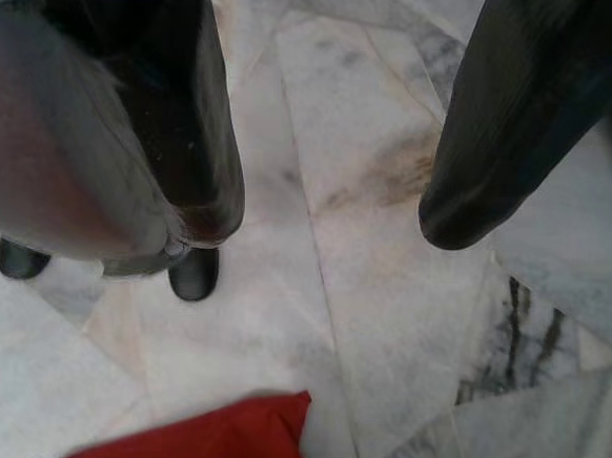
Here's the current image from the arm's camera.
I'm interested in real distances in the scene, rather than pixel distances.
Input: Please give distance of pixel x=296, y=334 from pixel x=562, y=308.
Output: Straight line: 402 millimeters.
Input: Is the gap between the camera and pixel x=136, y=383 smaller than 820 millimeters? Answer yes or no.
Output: Yes.
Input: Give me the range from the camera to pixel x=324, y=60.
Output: Estimated at 653 millimeters.
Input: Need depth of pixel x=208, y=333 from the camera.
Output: The depth is 570 millimeters.
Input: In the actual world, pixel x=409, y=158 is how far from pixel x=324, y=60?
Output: Close to 204 millimeters.
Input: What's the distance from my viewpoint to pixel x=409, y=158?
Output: About 636 millimeters from the camera.
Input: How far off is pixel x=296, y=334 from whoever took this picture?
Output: Close to 580 millimeters.
